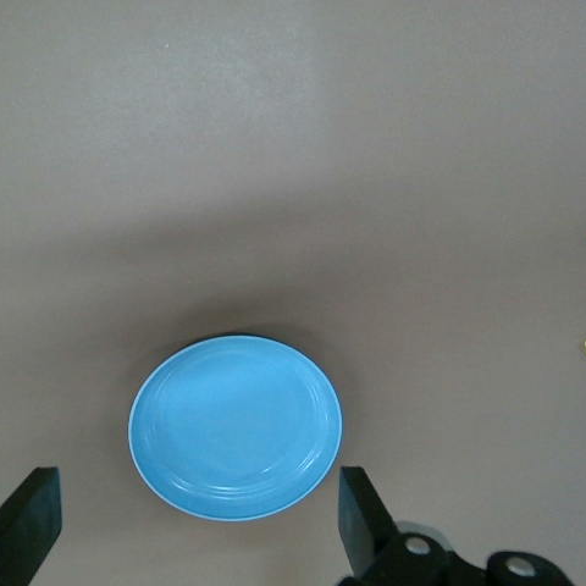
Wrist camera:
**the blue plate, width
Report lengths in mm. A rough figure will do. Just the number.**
196

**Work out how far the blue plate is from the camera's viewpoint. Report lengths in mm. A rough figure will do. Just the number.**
456

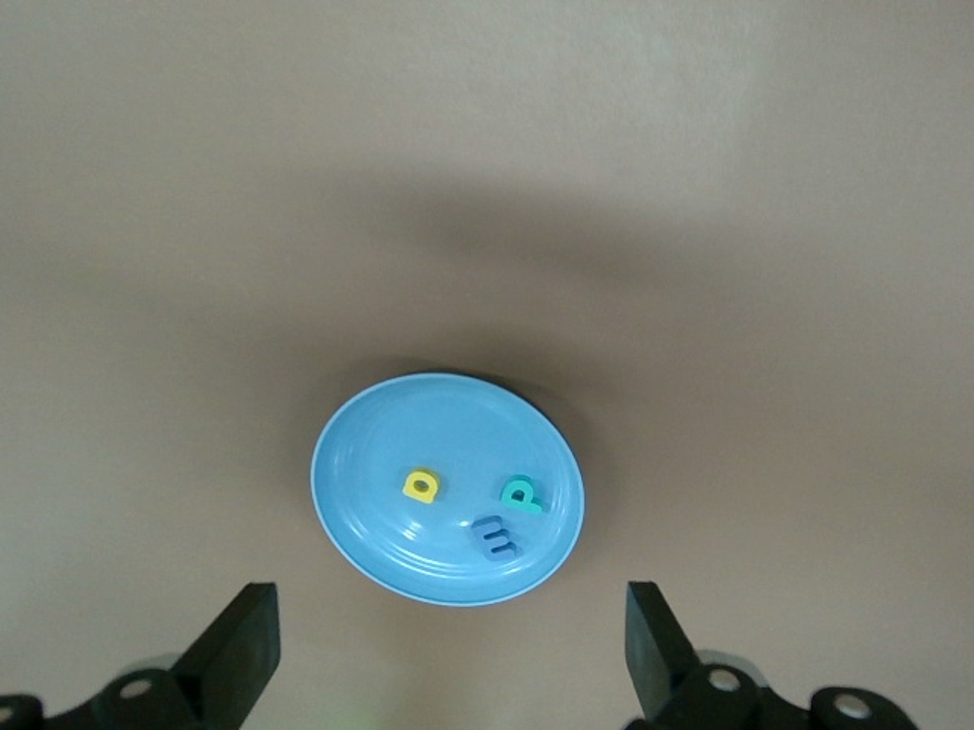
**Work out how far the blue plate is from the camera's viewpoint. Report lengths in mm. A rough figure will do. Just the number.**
444

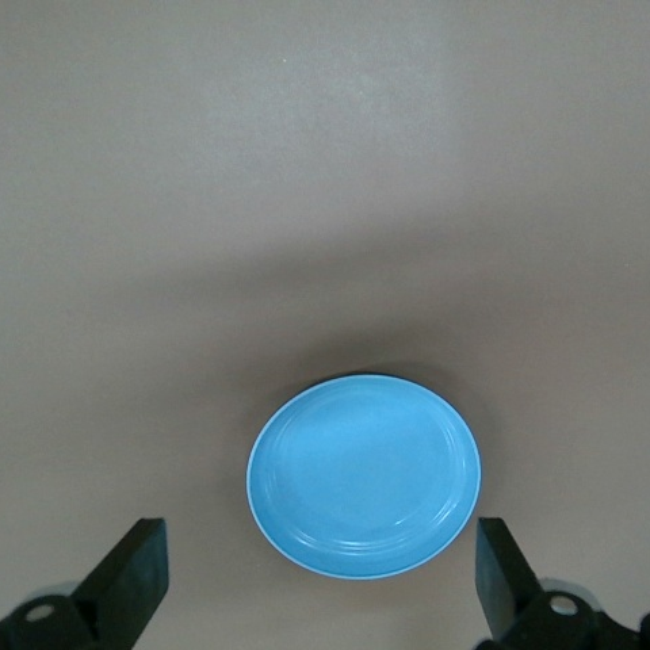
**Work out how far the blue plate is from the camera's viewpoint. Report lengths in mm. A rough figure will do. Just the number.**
462

